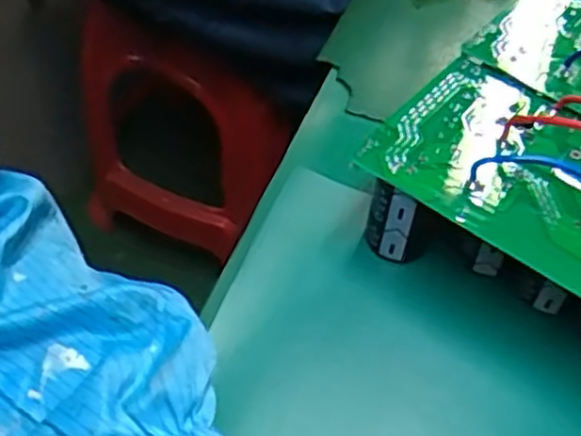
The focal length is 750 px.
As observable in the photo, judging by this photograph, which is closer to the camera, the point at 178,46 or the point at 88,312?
the point at 88,312

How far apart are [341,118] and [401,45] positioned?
92 millimetres

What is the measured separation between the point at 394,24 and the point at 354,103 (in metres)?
0.097

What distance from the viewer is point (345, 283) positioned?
15.28 inches

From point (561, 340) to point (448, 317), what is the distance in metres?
0.056

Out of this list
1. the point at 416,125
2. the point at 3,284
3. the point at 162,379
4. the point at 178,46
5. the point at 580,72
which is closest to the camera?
the point at 162,379

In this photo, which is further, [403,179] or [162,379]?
[403,179]

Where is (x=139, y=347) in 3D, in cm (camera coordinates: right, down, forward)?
(-5.9, 5.1, 30.3)

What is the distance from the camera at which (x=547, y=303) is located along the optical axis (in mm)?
364

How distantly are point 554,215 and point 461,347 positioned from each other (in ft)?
0.257

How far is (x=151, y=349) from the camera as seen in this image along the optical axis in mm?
303

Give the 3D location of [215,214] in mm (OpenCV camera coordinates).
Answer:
(-112, -6, 1136)

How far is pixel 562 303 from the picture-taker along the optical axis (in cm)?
36.0

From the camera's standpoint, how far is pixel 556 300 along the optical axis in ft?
1.181

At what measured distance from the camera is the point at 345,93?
18.28 inches

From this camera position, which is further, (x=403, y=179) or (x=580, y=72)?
(x=580, y=72)

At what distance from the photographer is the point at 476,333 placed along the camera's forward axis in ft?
1.205

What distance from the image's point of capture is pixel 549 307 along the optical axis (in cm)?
36.5

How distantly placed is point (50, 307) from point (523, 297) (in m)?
0.224

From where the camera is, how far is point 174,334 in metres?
0.308

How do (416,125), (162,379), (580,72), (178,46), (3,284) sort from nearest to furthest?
(162,379) < (3,284) < (416,125) < (580,72) < (178,46)

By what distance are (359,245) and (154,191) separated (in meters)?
0.790

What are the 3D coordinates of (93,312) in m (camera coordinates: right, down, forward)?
(-0.078, 0.037, 0.308)
